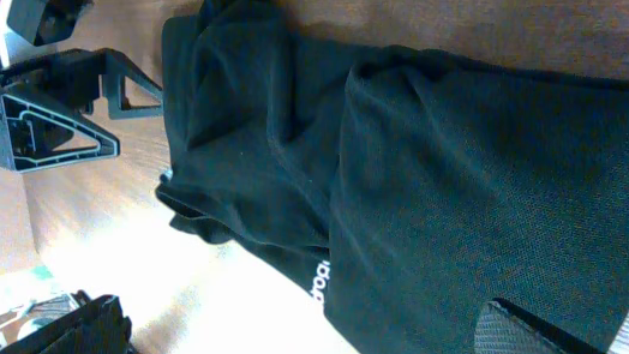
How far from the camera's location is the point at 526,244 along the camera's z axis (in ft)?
0.482

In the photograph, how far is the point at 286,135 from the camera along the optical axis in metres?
0.205

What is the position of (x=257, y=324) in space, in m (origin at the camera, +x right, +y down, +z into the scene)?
(-0.050, 0.130, 0.342)

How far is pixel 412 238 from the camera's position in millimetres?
175

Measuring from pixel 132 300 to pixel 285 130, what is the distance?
46.2 centimetres

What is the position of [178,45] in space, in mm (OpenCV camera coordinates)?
(-111, -108, 312)

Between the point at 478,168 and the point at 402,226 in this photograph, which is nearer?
the point at 478,168

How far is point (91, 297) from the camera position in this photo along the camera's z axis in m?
0.685

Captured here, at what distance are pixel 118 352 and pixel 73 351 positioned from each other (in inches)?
0.80

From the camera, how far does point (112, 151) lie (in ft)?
0.935

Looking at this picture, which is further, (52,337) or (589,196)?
(589,196)

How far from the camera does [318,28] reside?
9.44 inches

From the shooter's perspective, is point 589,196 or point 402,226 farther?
point 402,226

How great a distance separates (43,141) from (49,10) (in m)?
0.095

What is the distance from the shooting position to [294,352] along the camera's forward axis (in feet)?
1.025

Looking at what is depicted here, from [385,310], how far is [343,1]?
0.172 meters

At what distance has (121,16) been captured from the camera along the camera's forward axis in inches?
16.39

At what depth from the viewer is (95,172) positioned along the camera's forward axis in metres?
0.559

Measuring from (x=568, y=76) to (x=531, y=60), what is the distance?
1.6 cm

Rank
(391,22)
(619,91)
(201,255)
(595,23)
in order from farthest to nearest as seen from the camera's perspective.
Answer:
(201,255) → (391,22) → (595,23) → (619,91)

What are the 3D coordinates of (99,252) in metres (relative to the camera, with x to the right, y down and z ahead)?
(-0.345, 0.121, 0.609)

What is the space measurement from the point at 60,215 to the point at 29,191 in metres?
0.250

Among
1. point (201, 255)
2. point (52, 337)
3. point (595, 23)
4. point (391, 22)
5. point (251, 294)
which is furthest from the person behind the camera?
point (201, 255)
